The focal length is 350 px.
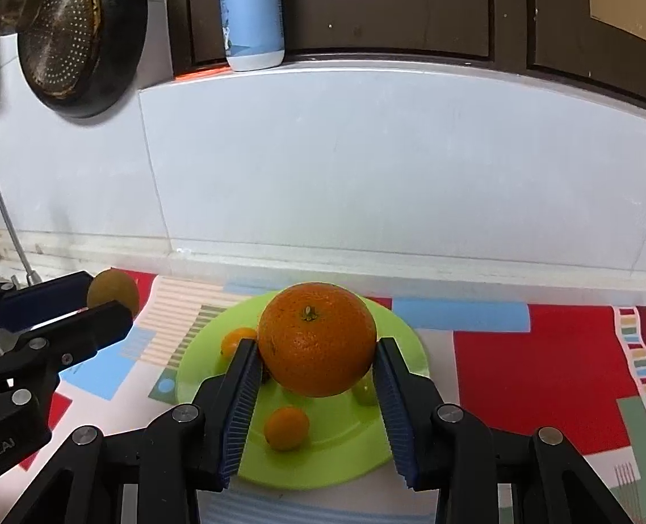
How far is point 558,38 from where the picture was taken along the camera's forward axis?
25.2cm

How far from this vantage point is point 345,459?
0.727ft

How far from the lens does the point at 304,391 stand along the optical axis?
0.110 m

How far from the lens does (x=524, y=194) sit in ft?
0.977

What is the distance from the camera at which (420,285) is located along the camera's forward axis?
358mm

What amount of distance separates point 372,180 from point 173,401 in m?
0.276

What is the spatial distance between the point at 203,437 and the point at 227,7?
13.34 inches

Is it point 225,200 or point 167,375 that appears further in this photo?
point 225,200

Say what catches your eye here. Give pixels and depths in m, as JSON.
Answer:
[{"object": "orange", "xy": [317, 339], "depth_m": 0.103}, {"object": "green plate", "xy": [340, 464], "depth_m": 0.216}]

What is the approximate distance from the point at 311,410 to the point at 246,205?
0.218 m

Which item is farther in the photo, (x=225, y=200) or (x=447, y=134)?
(x=225, y=200)

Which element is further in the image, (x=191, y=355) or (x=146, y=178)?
(x=146, y=178)

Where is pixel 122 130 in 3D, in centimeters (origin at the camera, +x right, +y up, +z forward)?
(-23.1, 15.1, 33.4)

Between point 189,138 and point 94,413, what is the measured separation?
293 mm

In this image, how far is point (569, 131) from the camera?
0.253 meters

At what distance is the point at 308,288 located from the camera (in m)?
0.116

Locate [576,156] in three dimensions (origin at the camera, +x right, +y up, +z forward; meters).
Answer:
(0.247, 0.101, 0.263)

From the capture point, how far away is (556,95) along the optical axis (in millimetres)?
238
